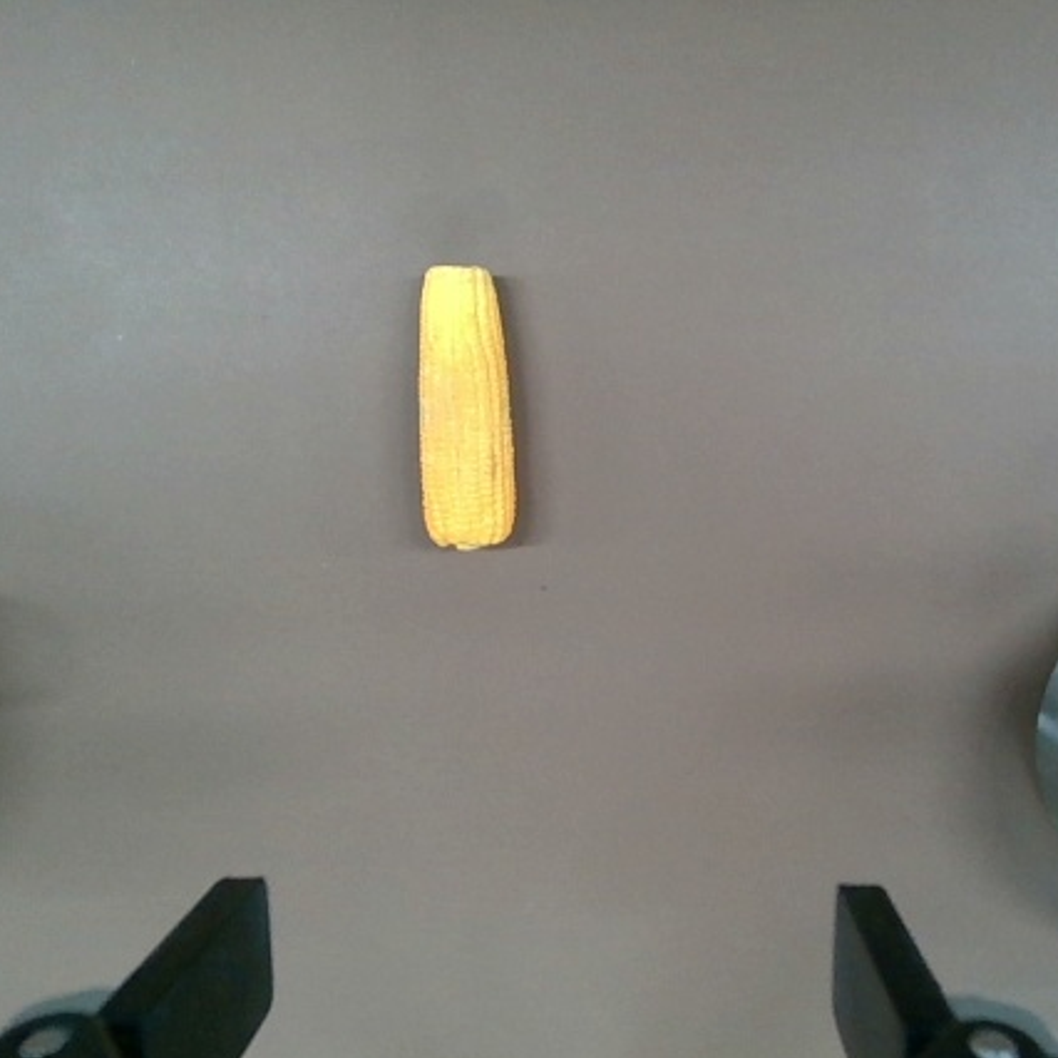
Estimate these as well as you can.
the corn seen at x=465, y=428 long side: 15.3 centimetres
width across the corn seen at x=465, y=428: 4.7 centimetres
camera range to the corn seen at x=465, y=428: 51.7 centimetres
